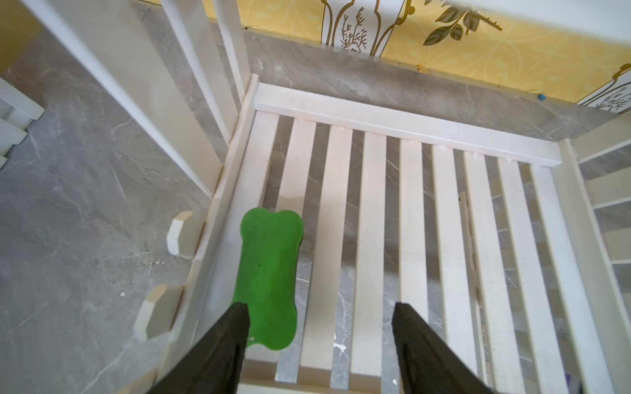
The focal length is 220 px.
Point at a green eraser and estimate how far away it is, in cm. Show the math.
Position in the image: (270, 231)
Opposite edges: (237, 276), (295, 281)
Apparent size = sqrt((295 - 237)**2 + (281 - 276)**2) = 58 px
Actual size ~ 3.4 cm
Distance = focal length * actual size / apparent size = 220 * 3.4 / 58 = 12.9 cm
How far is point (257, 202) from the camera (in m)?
0.162
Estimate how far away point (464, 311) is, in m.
0.150
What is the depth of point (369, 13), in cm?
38.2
